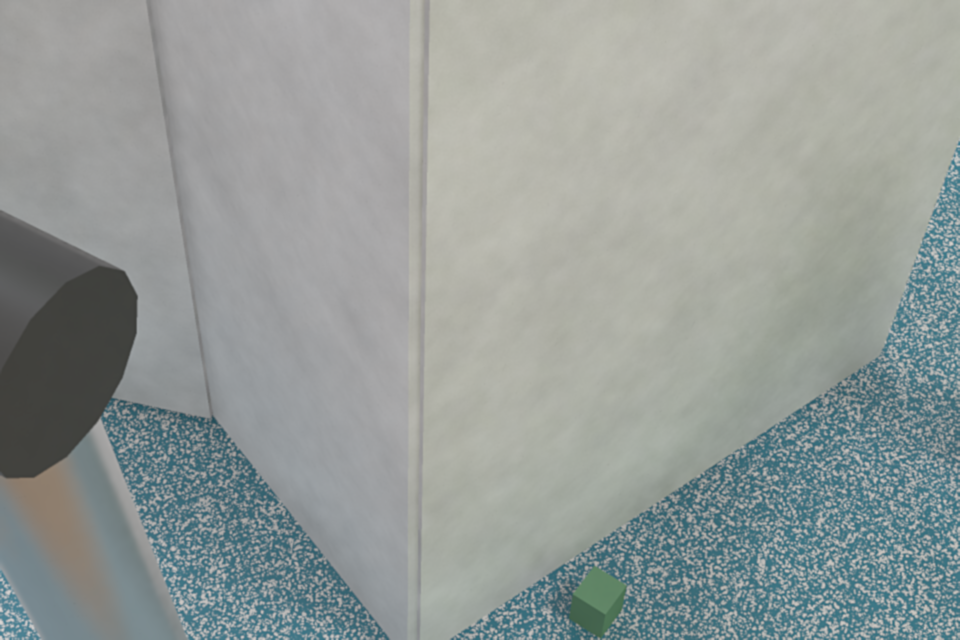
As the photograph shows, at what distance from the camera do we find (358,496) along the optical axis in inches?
41.87

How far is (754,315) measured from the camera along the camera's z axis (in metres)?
1.11

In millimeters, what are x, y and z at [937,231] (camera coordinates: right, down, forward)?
(373, -72, 1400)

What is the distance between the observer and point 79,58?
990mm

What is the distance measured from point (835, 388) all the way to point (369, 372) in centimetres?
48.8

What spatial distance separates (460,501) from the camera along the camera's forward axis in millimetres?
1025

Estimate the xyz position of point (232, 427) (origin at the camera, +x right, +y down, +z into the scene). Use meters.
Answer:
(-0.178, 0.077, 1.234)

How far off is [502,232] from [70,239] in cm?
39.5

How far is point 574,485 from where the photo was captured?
1116 mm

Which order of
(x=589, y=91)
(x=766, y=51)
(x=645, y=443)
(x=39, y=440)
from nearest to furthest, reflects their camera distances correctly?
1. (x=39, y=440)
2. (x=589, y=91)
3. (x=766, y=51)
4. (x=645, y=443)

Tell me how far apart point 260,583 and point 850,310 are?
456 mm

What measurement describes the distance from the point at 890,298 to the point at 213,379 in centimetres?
49.3

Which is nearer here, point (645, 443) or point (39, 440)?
point (39, 440)

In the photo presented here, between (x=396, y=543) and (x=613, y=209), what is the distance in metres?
0.27

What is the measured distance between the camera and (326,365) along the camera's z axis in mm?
995

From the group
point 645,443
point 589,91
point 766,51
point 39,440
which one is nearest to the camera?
point 39,440

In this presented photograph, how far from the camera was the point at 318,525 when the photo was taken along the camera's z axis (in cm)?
116.9

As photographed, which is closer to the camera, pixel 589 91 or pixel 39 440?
pixel 39 440

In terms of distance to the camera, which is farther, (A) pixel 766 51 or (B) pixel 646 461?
(B) pixel 646 461

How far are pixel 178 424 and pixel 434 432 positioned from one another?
369 mm

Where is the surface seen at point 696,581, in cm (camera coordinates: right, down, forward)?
(15.0, 18.2, 119.2)

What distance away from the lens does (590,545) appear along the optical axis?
3.953 feet

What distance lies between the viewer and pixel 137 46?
97.2cm
